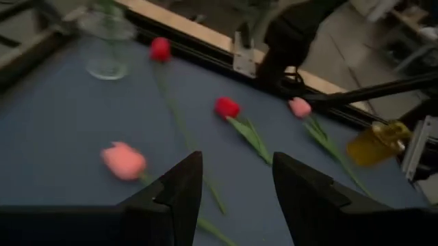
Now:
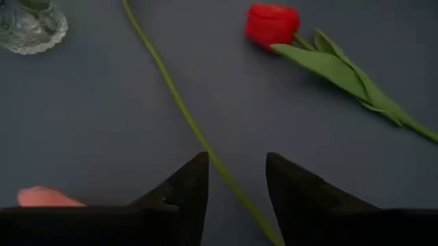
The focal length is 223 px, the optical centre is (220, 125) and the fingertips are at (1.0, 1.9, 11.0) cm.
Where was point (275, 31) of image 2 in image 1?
[229, 111]
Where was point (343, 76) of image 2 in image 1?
[253, 139]
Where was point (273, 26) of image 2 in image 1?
[229, 109]
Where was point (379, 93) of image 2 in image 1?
[264, 150]
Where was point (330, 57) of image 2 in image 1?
[249, 130]
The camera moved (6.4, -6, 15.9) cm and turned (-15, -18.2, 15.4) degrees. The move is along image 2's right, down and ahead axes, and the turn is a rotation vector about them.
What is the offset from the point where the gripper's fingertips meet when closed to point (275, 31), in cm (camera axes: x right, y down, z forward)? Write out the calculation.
Same point in image 1: (229, 111)
Lens distortion: small
With the camera's turn undone = (229, 111) rotated by (15, 18.2, -15.4) degrees = (292, 35)
Disparity in x = 292 - 275 = 17 px
Pixels from centre = 292 - 220 = 72 px
Depth = (focal length * move right - pixels from centre * move ahead) / disparity = (223 * 6.4 - 72 * 15.9) / 17 = (1427.2 - 1144.8) / 17 = 282.4 / 17 = 16.6 cm
Right of the camera = (x - centre x) * depth / focal length = (275 - 220) * 16.6 / 223 = 4.1 cm
Down from the camera = (y - centre y) * depth / focal length = (31 - 125) * 16.6 / 223 = -7.0 cm
From the fingertips = (right, down, depth) - fingertips = (4.1, -7.0, 16.6) - (1.0, 1.9, 11.0) = (3.1, -8.9, 5.6) cm
Between the fingers? no
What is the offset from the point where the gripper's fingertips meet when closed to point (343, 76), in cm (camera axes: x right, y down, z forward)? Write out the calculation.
Same point in image 1: (253, 139)
Lens distortion: small, but the shift is too small to rely on once the turn is undone
Depth by eye ~ 15.0 cm
Right of the camera ~ 8.4 cm
Down from the camera ~ -3.4 cm
From the fingertips = (right, down, depth) - fingertips = (8.4, -3.4, 15.0) - (1.0, 1.9, 11.0) = (7.4, -5.3, 4.0) cm
Between the fingers? no
